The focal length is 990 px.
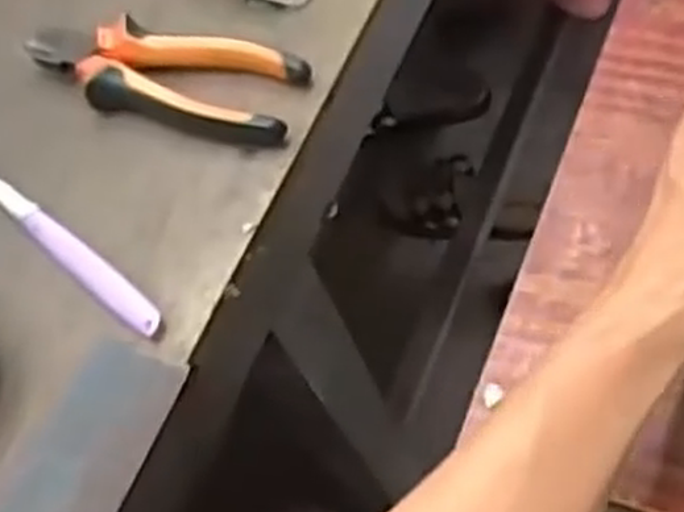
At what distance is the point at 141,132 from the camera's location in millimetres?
517

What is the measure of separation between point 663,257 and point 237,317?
0.744 ft

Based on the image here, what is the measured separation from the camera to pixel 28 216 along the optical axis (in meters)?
0.501

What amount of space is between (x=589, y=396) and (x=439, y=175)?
947mm

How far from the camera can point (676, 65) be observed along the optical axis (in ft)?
1.707

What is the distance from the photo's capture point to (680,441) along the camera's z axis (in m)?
0.418

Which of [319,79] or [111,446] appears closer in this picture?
[111,446]

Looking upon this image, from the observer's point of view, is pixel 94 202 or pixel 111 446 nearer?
pixel 111 446

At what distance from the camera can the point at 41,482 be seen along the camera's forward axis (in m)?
0.430

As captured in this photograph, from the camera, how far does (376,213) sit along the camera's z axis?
4.315 ft

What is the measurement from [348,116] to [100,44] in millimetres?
134

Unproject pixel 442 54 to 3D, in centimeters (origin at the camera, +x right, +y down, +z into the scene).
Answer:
(14.1, -28.4, 137.1)

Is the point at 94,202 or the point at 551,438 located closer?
the point at 551,438

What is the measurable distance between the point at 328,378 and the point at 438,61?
32.40 inches

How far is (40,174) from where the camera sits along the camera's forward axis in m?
0.517

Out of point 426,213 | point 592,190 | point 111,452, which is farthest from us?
point 426,213

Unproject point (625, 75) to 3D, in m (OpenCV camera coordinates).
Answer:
(0.153, -0.098, 0.519)

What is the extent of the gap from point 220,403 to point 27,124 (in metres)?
0.182

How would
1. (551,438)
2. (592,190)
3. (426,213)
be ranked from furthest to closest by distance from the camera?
(426,213), (592,190), (551,438)

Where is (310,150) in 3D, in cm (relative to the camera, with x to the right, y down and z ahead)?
(-1.6, -5.4, 50.6)

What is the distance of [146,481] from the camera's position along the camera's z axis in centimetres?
43.5

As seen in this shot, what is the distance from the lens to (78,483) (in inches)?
16.64

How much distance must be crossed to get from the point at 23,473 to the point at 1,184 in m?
0.154
